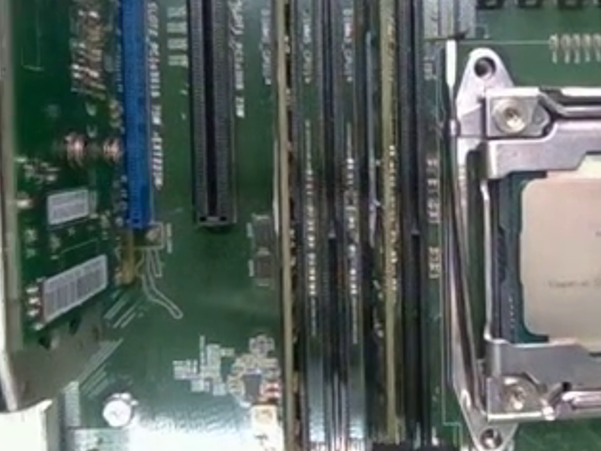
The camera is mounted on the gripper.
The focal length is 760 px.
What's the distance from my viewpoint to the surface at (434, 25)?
18.6 cm

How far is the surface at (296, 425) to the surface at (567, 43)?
11.8 cm

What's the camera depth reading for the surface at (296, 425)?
19.5 cm

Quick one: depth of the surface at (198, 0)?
18.3 cm

